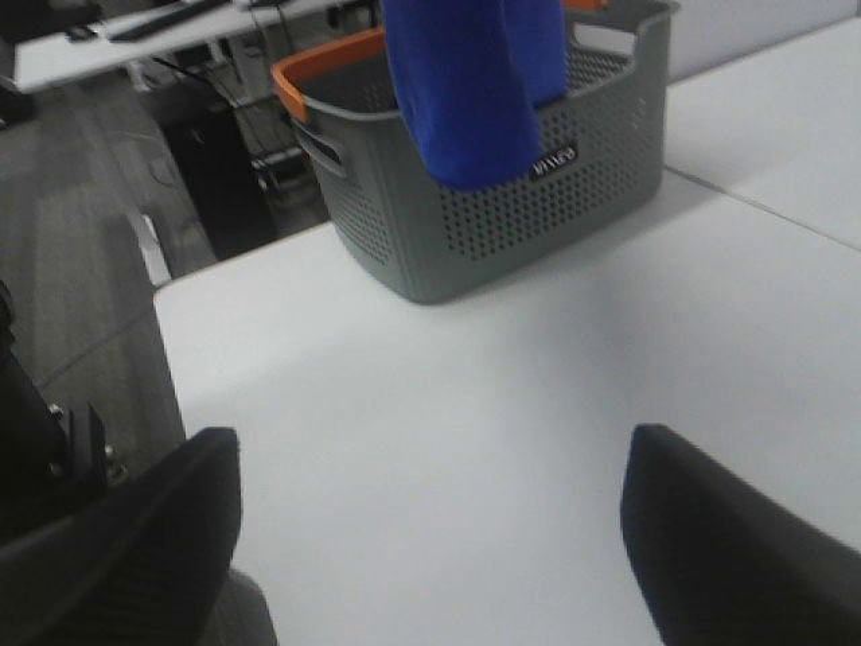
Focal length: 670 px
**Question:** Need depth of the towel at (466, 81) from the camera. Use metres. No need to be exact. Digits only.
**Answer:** 0.34

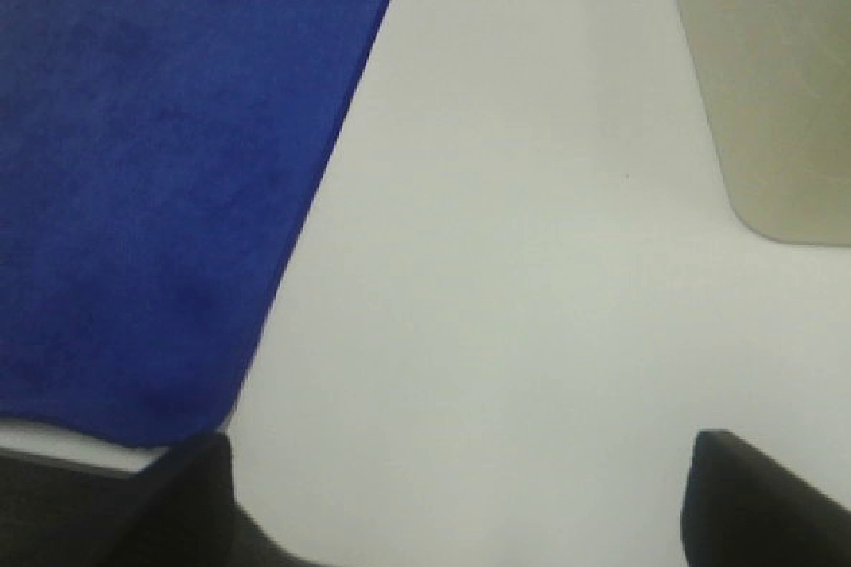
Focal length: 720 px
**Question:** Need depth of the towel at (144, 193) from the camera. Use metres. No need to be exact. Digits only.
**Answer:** 0.43

